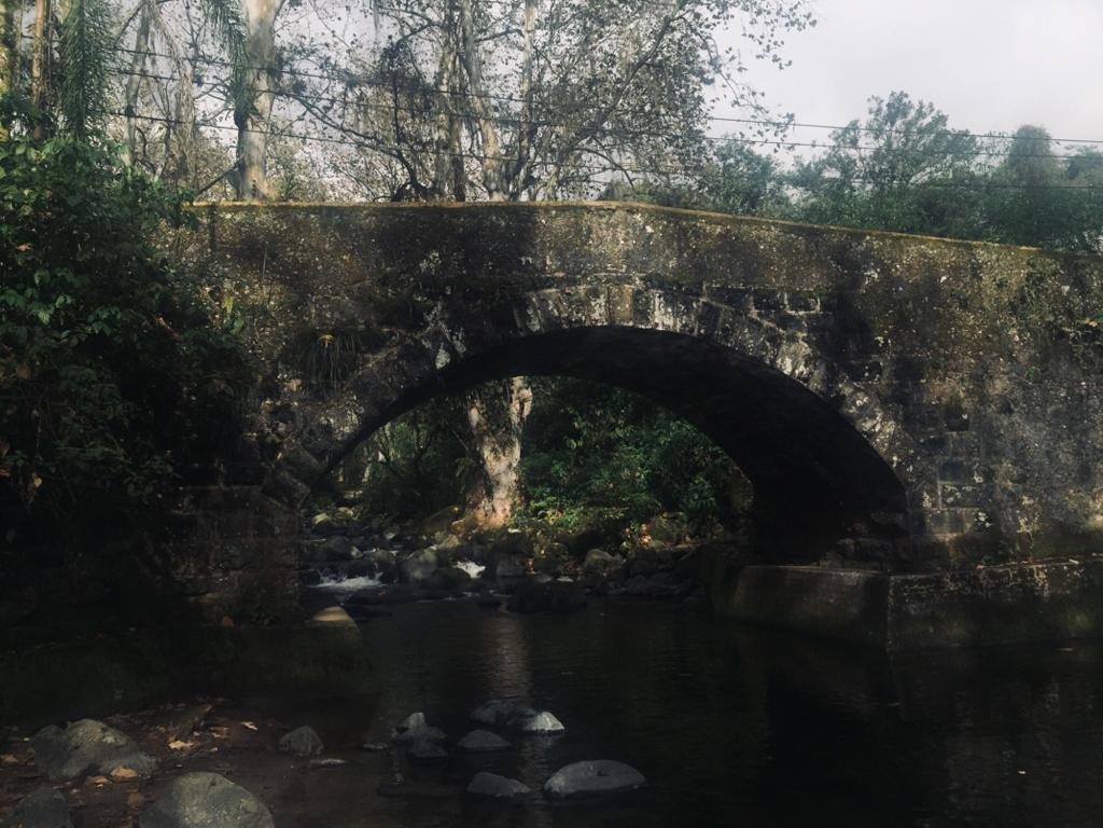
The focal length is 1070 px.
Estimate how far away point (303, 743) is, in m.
5.969
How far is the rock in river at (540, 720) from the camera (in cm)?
665.2
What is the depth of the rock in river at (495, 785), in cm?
527.7
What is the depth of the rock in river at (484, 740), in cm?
621.1
